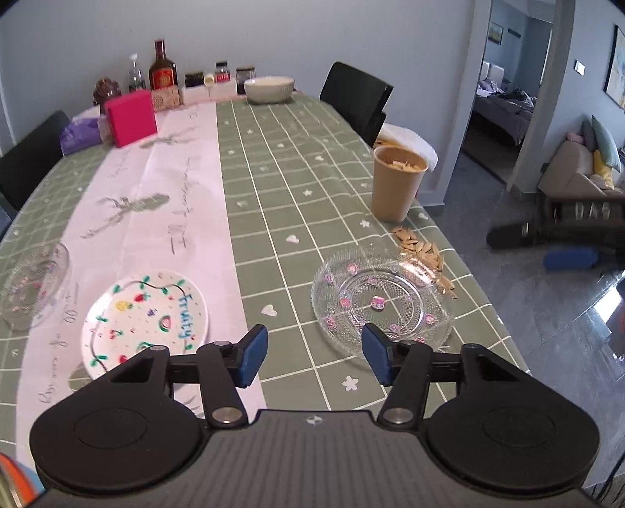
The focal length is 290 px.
The spot at pixel x=318, y=388 is at a depth of 9 inches.
The direct distance between the pink box at x=131, y=117 and the white fruit-painted plate at x=143, y=317 works out to 22 inches.
The camera is separated from the cream bowl at x=268, y=88 by 27 inches.
The distance between the lens and the pink box at x=131, y=117 is 22 inches.
Between the spot at pixel x=329, y=397 and the cream bowl at x=268, y=88, the distance is 30 inches.
Looking through the camera, the white fruit-painted plate at x=143, y=317 is about 10 inches away.
